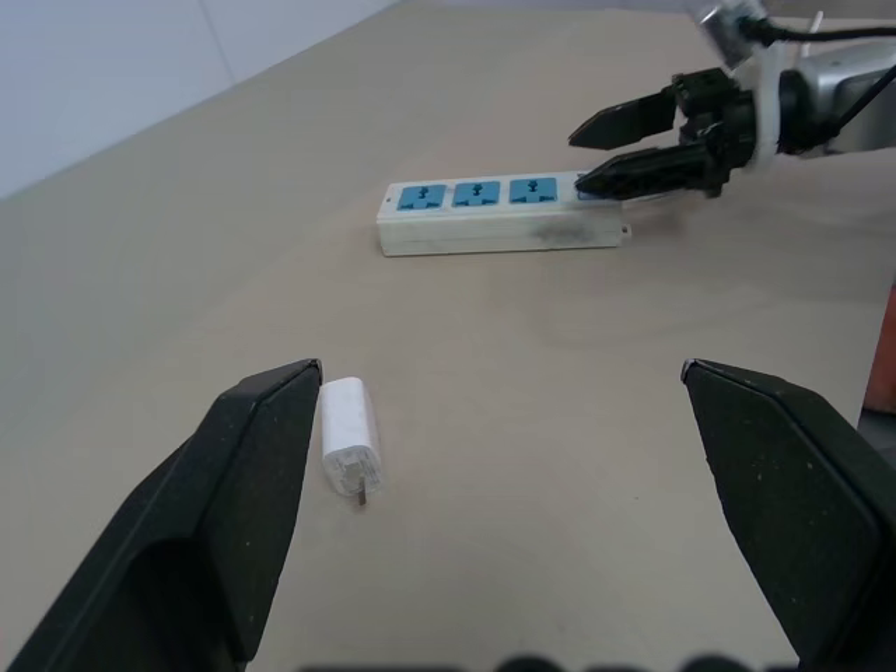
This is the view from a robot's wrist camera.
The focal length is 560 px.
A helper must lay a rope straight from the camera to one object. Which requires the longest rope, the power strip at x=506, y=213 or the white charger at x=353, y=465?
=> The power strip
Tap the white charger at x=353, y=465 on its side nearest the power strip at x=506, y=213. Does it scoot left or right as the camera sees it?
=> Left
Suppose someone stood far beyond both objects, looking straight back toward the camera. Which would be nearer to them, the white charger at x=353, y=465 or the blue switch at x=471, y=195?
=> The blue switch
Along the image's horizontal, which way should someone push the white charger at x=353, y=465 to move it toward the power strip at x=506, y=213, left or right?
=> Right
Turn the image a quarter turn counterclockwise. Which of the white charger at x=353, y=465 or the power strip at x=506, y=213 would then be further left?
=> The power strip
At the same range, which of the power strip at x=506, y=213 or the white charger at x=353, y=465 would return fewer points to a depth camera?
=> The white charger
